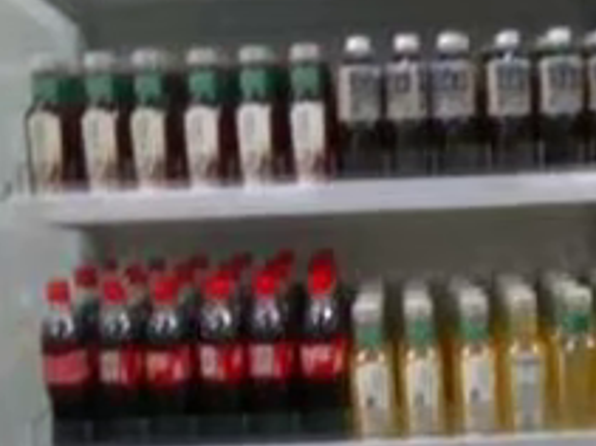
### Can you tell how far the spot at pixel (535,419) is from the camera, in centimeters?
Depth: 126.7 centimeters.

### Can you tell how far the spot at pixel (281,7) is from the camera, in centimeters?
Depth: 157.9 centimeters.

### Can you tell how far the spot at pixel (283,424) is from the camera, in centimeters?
Depth: 131.7 centimeters.

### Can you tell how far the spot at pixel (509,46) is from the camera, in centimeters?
Depth: 129.2 centimeters.

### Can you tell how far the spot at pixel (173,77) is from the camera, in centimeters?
Depth: 134.7 centimeters.

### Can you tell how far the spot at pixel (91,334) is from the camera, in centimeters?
Depth: 134.7 centimeters.

